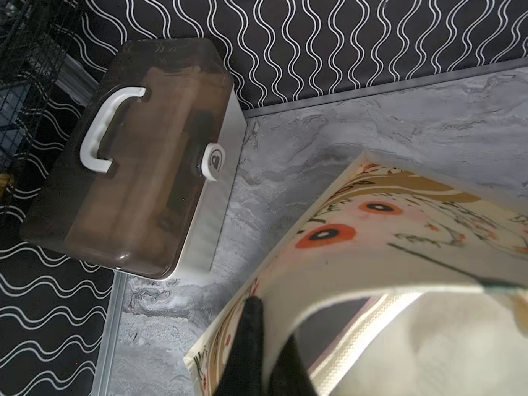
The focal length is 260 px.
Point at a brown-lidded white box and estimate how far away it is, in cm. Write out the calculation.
Location: (144, 152)
Edges: (109, 268), (182, 38)
Span in the image = √((182 − 109)² + (268 − 38)²) = 241 px
Actual span ≈ 31.8 cm
Depth = focal length × actual span ÷ span in the image = 260 × 31.8 ÷ 241 = 34.3 cm
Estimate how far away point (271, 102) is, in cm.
59.8
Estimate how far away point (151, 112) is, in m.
0.356
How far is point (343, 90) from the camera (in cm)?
57.0
